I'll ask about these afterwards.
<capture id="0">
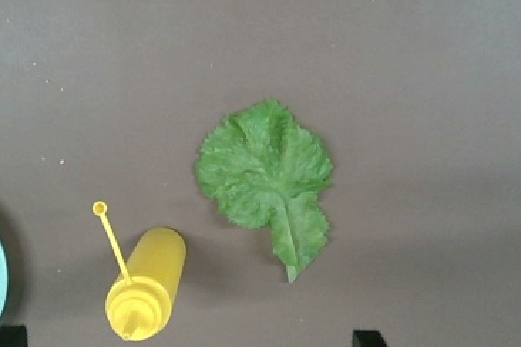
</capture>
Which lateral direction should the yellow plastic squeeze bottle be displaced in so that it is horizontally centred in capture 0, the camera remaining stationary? right
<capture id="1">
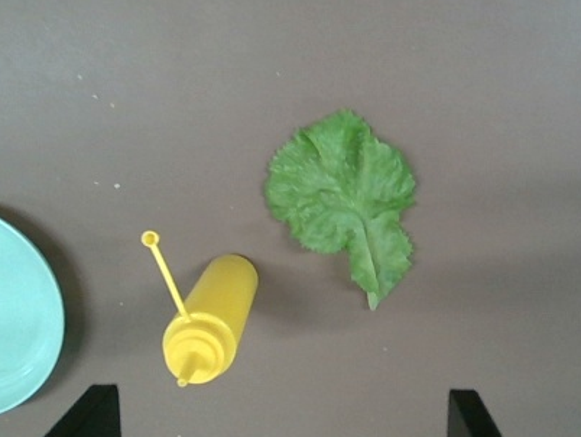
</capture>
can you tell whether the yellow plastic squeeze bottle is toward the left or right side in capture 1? left
